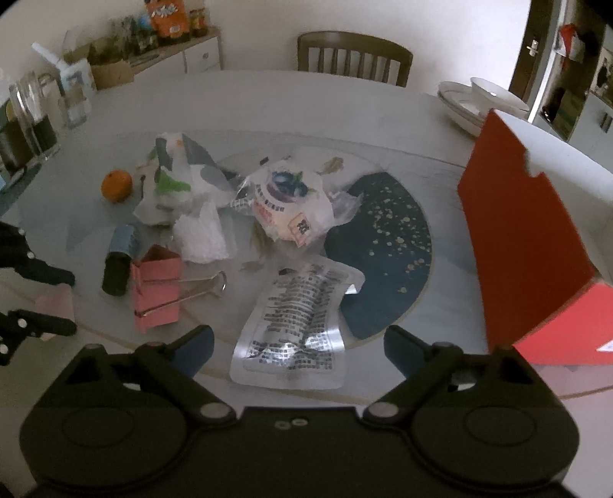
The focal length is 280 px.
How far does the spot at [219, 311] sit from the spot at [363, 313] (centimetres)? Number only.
10.0
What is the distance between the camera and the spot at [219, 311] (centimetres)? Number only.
19.3
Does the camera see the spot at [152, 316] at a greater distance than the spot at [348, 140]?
No
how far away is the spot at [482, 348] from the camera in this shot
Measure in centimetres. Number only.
17.5
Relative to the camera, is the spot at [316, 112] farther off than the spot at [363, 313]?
Yes
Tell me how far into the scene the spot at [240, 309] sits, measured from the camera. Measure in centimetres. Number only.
19.4
